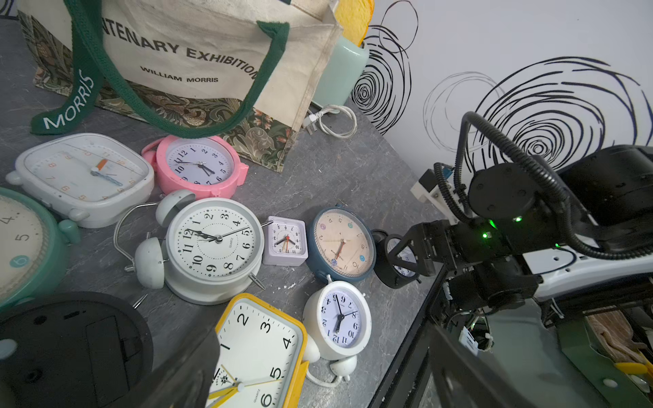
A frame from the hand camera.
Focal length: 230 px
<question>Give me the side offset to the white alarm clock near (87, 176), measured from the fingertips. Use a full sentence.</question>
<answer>The left-right offset of the white alarm clock near (87, 176) with respect to the end effector is 25.3 cm left.</answer>
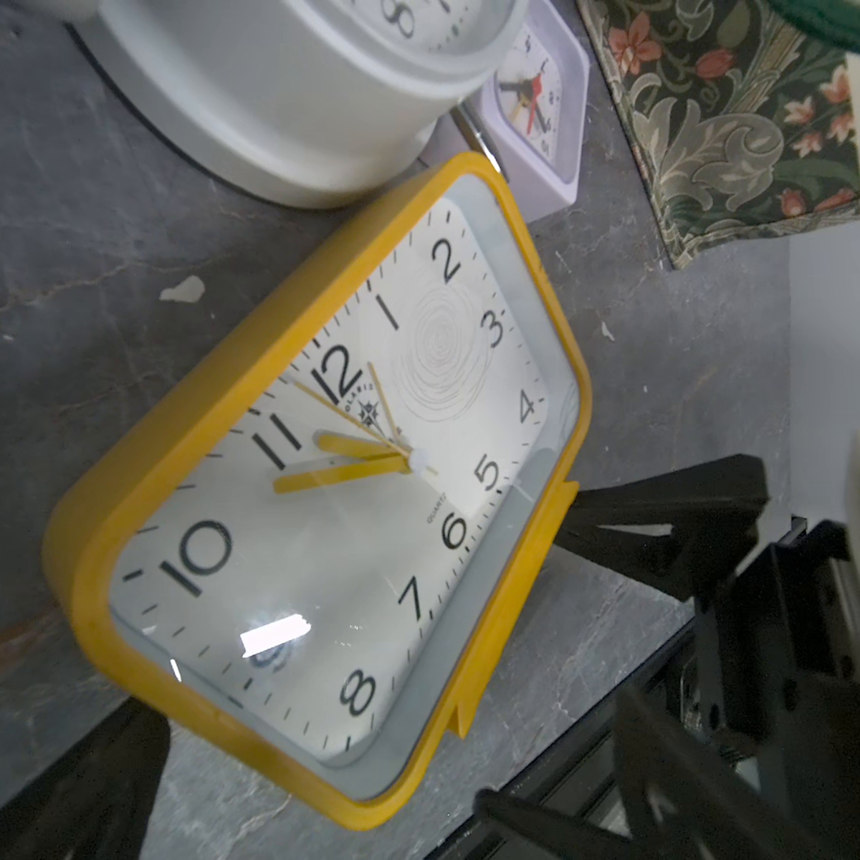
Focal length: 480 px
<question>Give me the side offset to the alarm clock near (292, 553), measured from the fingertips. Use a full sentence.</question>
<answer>The left-right offset of the alarm clock near (292, 553) with respect to the end effector is 2.3 cm left.</answer>
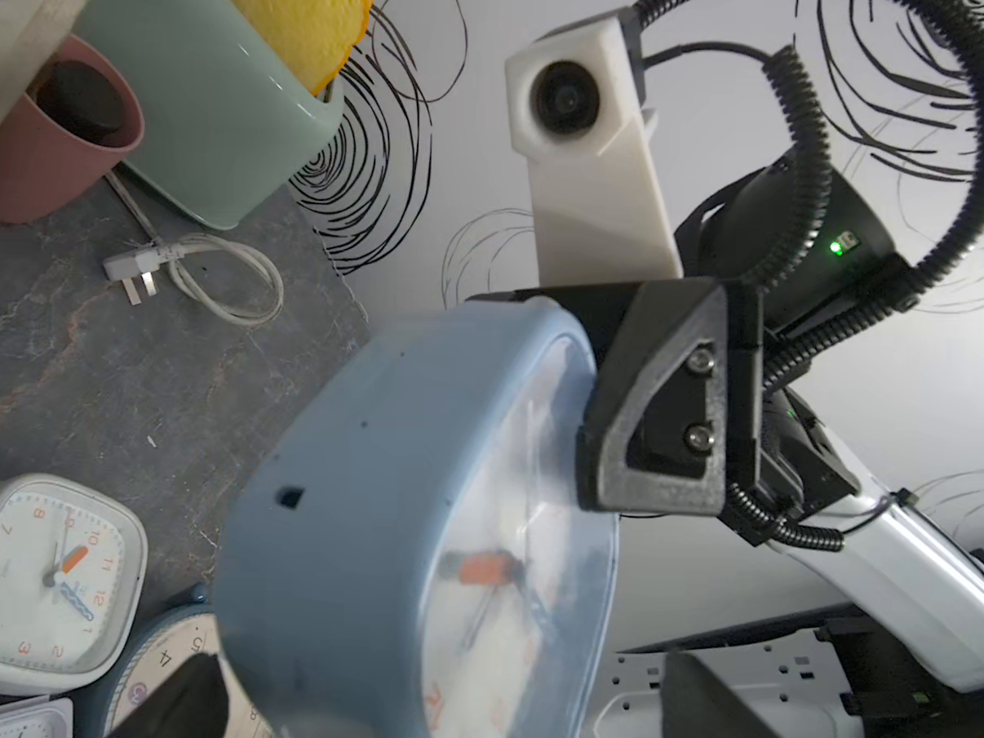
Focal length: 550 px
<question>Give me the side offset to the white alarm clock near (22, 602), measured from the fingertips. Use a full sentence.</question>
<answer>The left-right offset of the white alarm clock near (22, 602) with respect to the end effector is 20.3 cm left.</answer>
